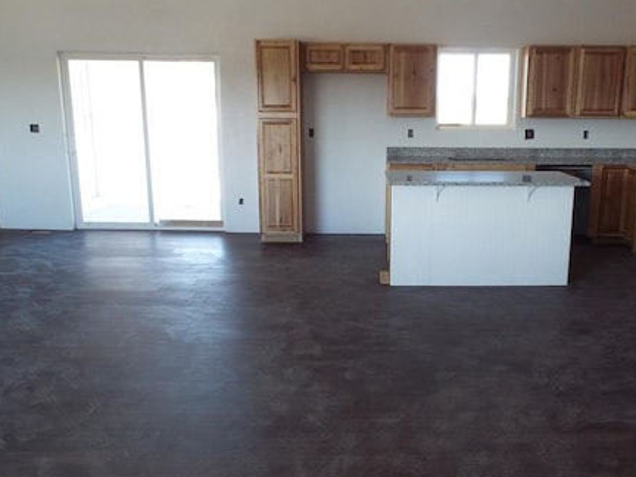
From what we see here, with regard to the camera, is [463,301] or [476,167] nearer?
[463,301]

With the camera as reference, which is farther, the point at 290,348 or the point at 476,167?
the point at 476,167

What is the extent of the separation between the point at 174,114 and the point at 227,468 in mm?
6222

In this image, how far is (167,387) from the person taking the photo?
13.0ft

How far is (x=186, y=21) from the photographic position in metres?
8.10

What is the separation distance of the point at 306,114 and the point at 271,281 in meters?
2.66

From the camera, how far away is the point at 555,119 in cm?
793

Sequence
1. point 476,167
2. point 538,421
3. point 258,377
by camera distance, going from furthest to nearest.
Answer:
point 476,167
point 258,377
point 538,421

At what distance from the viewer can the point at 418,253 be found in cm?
596

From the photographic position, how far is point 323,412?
11.8 feet

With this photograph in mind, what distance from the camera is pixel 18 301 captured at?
576 cm

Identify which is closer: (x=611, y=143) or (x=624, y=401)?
(x=624, y=401)

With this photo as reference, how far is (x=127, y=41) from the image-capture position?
820 centimetres

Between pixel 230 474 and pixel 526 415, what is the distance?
1565 mm

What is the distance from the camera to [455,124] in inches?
320

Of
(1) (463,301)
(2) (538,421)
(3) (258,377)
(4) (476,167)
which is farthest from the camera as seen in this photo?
(4) (476,167)

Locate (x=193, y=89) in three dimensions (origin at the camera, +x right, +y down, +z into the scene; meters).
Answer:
(-1.49, -1.81, 8.54)

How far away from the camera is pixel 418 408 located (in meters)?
3.62

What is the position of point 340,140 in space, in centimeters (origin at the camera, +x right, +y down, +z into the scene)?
(28, -116, 817)

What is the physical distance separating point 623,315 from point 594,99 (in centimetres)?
338

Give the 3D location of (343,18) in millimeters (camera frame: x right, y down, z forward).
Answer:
(304, -2497, 7896)

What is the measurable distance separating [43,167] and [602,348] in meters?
6.87

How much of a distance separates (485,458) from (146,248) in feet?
17.7
